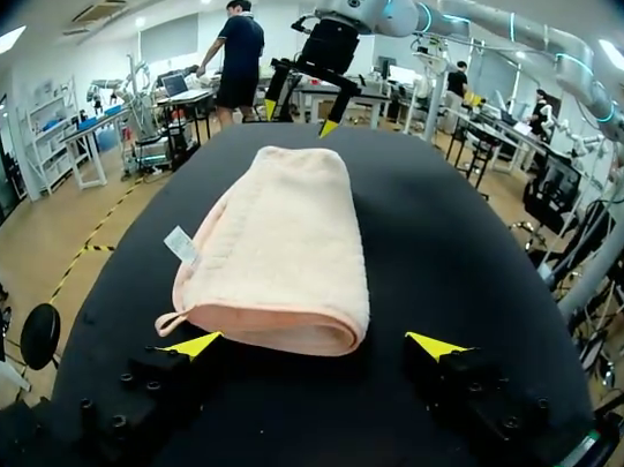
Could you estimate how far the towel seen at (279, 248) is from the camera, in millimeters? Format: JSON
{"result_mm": 234}
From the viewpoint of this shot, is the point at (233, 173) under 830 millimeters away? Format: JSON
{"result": true}
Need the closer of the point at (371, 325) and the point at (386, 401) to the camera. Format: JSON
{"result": "point at (386, 401)"}
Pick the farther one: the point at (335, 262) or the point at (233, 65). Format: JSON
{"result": "point at (233, 65)"}
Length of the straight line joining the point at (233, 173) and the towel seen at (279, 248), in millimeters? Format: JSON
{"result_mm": 270}
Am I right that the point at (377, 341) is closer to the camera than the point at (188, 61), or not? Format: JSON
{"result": true}
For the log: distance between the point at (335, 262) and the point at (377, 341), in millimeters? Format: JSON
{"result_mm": 85}
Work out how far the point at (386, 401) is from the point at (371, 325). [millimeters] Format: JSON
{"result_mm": 77}
